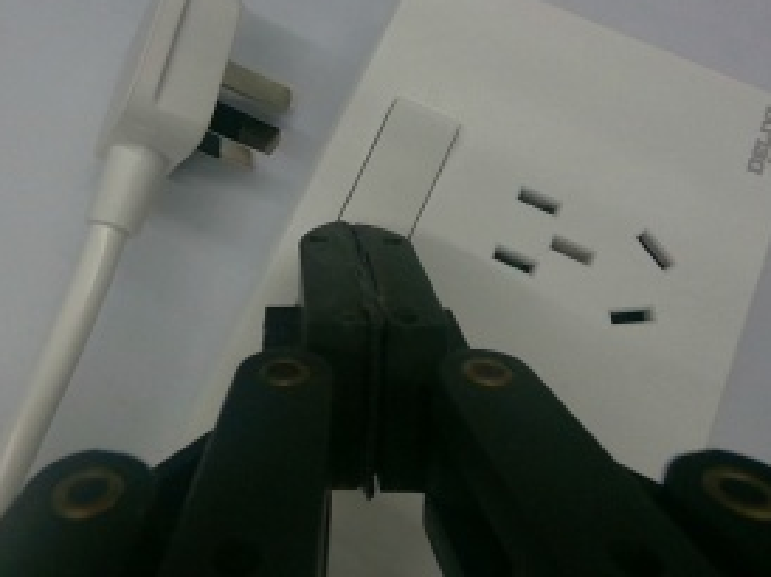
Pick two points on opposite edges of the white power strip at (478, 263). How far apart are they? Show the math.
True size ~ 8.3 cm
Edges: (305, 194), (730, 364)
Apparent size = sqrt((730 - 305)**2 + (364 - 194)**2) = 458 px
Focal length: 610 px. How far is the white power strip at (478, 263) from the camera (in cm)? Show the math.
Distance from the camera = focal length * true size / apparent size = 610 * 8.3 / 458 = 11.1 cm
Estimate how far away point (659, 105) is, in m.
0.120
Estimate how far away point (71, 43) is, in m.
0.154
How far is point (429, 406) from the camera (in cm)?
7.4
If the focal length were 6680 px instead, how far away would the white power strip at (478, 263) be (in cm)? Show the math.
Distance from the camera = focal length * true size / apparent size = 6680 * 8.3 / 458 = 121.1 cm
